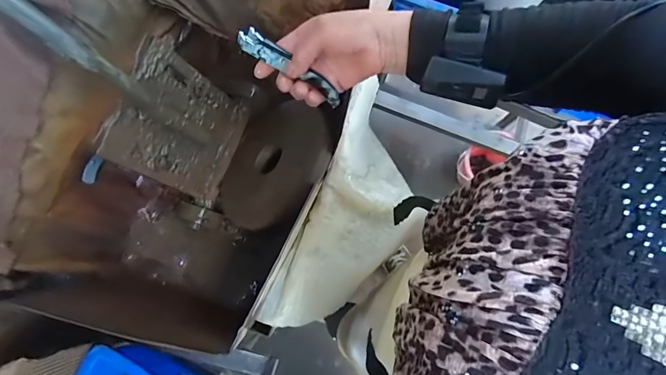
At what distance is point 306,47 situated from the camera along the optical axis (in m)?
0.352

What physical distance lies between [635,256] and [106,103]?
0.442m

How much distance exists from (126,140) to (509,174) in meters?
0.396

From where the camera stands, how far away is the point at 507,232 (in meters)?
0.209

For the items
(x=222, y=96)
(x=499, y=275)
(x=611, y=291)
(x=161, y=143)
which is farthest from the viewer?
(x=222, y=96)

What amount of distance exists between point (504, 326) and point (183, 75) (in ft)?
1.447

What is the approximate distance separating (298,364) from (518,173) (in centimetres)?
106.5

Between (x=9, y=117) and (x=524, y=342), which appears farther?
(x=9, y=117)

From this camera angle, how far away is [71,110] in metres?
0.341

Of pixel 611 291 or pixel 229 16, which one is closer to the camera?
pixel 611 291

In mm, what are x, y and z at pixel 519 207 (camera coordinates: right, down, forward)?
(109, 12, 211)

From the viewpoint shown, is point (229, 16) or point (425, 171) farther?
point (425, 171)

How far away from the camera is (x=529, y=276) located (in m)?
0.187

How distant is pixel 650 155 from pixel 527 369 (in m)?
0.129

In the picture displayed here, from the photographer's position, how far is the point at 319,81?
0.402m

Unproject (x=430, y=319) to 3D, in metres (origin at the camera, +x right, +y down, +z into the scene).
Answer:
(0.058, 0.079, 0.217)

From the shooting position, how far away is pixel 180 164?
479 mm

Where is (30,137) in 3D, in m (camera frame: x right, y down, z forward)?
(-0.258, -0.043, 0.310)

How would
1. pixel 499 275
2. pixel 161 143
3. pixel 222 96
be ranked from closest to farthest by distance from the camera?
1. pixel 499 275
2. pixel 161 143
3. pixel 222 96

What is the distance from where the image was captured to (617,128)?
0.209 meters

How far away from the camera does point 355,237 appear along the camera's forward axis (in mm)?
533

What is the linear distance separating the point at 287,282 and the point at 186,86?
0.934 ft

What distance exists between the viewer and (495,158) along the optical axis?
1.252m
